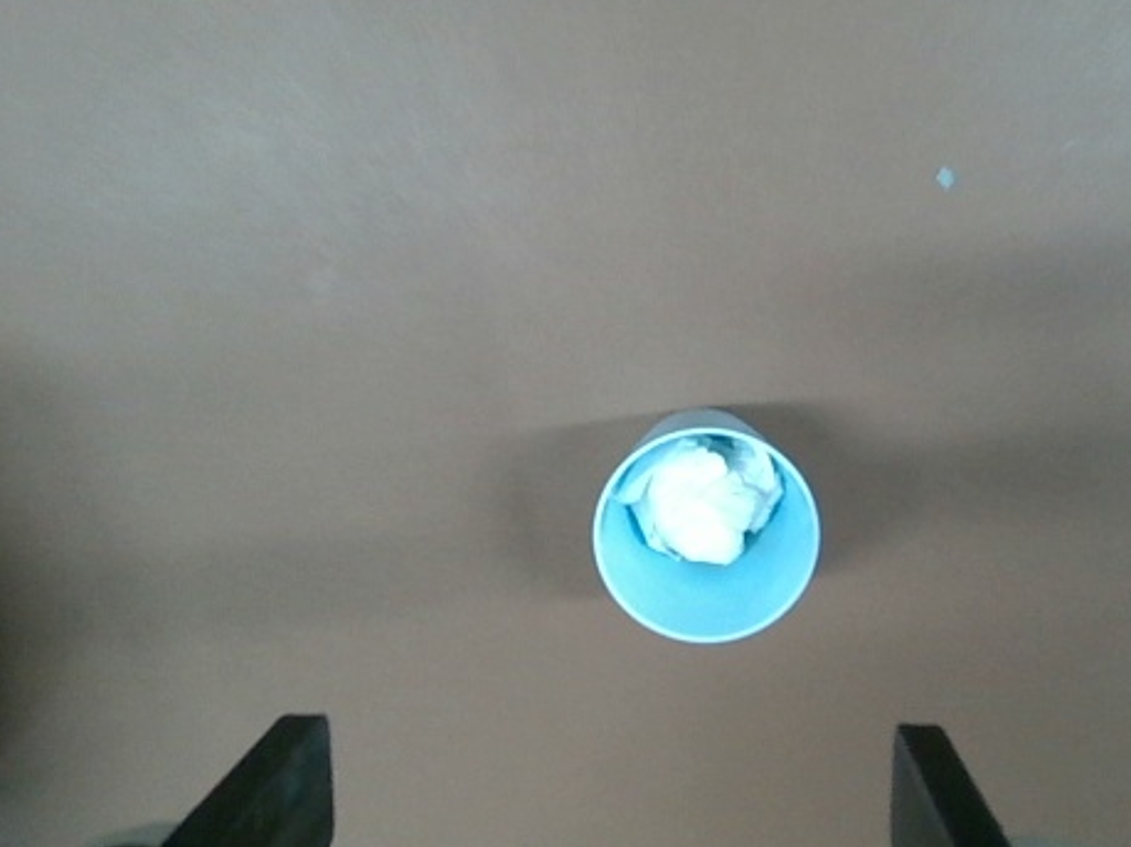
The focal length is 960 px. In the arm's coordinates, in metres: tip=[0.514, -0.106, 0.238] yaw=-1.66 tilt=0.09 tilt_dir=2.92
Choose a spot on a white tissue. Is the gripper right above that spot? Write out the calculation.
White tissue: pixel (705, 491)
Going straight down, the gripper lands at: (652, 483)
Error right in the picture ≈ 0.019 m
Error up in the picture ≈ -0.002 m
Picture right, in the arm's axes = (cos(yaw), sin(yaw)) = (cos(-1.66), sin(-1.66)) = (-0.089, -0.996)
Picture up, in the arm's axes = (-sin(yaw), cos(yaw)) = (0.996, -0.089)
Move = error right × picture right + error up × picture up = 0.019 × (-0.089, -0.996) + (-0.002) × (0.996, -0.089) = (-0.004, -0.019) m
New position = tip + move = (0.514, -0.106) + (-0.004, -0.019) = (0.510, -0.125) m
Length of the move = √((-0.004)² + (-0.019)²) = 0.019 m
Lined up (within 0.02 m)? 0.019 < 0.02, so yes
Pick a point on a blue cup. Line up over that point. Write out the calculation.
Blue cup: pixel (691, 602)
Going straight down, the gripper lands at: (652, 483)
Error right in the picture ≈ 0.014 m
Error up in the picture ≈ -0.043 m
Picture right, in the arm's axes = (cos(yaw), sin(yaw)) = (cos(-1.66), sin(-1.66)) = (-0.089, -0.996)
Picture up, in the arm's axes = (-sin(yaw), cos(yaw)) = (0.996, -0.089)
Move = error right × picture right + error up × picture up = 0.014 × (-0.089, -0.996) + (-0.043) × (0.996, -0.089) = (-0.044, -0.010) m
New position = tip + move = (0.514, -0.106) + (-0.044, -0.010) = (0.470, -0.116) m
Length of the move = √((-0.044)² + (-0.010)²) = 0.045 m
Already lined up (within 0.02 m)? 0.045 ≥ 0.02, so no
